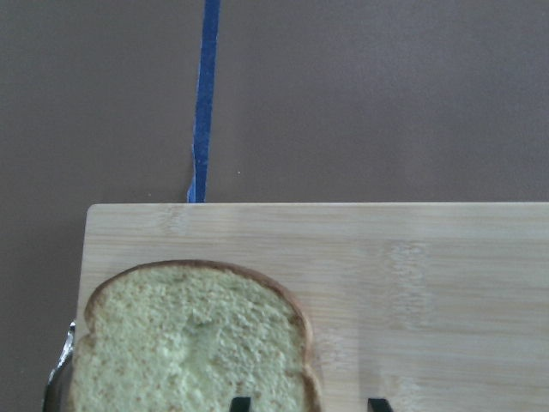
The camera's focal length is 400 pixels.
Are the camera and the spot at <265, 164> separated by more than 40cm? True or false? False
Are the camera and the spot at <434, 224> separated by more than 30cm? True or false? False
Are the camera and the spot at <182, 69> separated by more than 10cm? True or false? True
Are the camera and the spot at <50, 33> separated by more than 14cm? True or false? True
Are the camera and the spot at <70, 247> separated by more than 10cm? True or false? True
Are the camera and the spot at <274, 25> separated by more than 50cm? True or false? False
